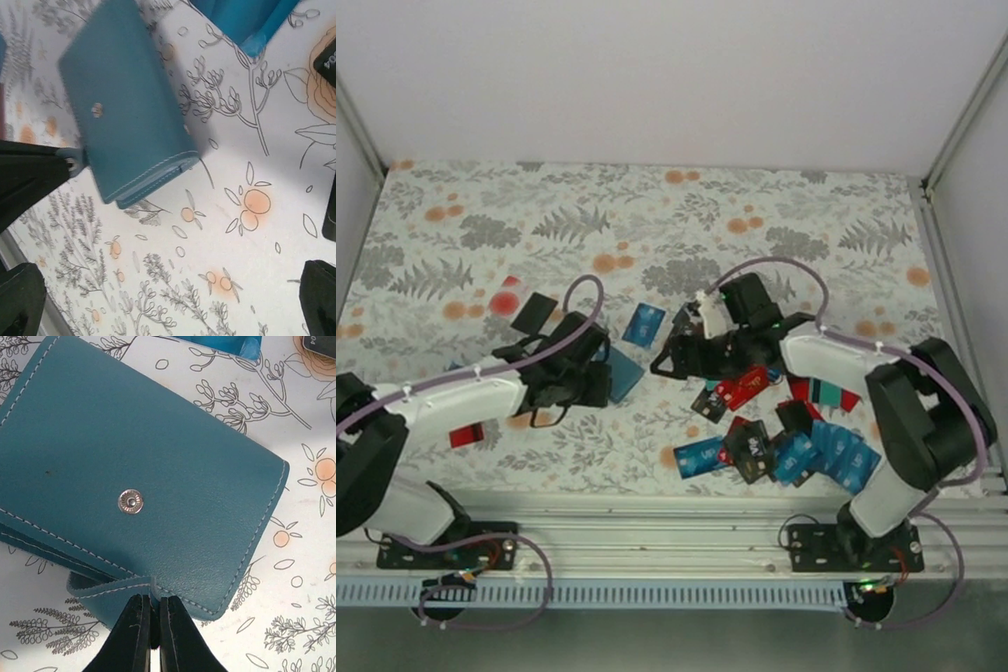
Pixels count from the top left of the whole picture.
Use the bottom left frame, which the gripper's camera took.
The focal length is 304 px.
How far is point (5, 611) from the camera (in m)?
0.116
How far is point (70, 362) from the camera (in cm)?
10.2
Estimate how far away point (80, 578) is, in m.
0.120
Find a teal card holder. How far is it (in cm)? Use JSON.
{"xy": [125, 469], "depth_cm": 10.5}
